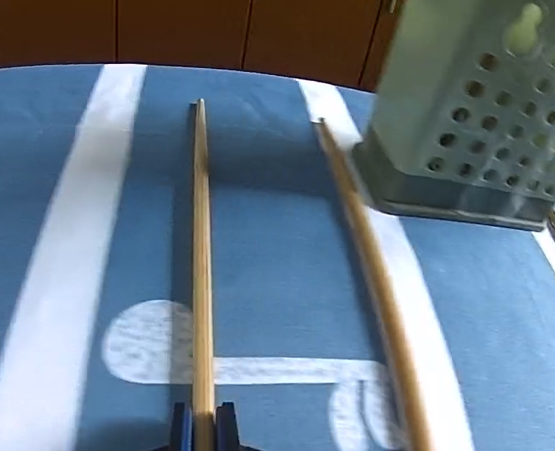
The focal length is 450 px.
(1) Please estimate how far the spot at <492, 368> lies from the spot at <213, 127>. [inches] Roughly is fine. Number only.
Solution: 7
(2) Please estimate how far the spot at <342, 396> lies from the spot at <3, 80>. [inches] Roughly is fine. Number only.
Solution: 11
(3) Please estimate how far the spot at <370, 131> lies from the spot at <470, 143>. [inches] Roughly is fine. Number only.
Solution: 2
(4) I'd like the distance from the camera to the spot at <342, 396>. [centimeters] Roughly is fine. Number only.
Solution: 14
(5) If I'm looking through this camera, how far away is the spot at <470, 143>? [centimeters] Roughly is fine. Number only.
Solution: 20
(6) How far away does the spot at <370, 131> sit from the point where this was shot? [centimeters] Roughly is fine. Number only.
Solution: 24
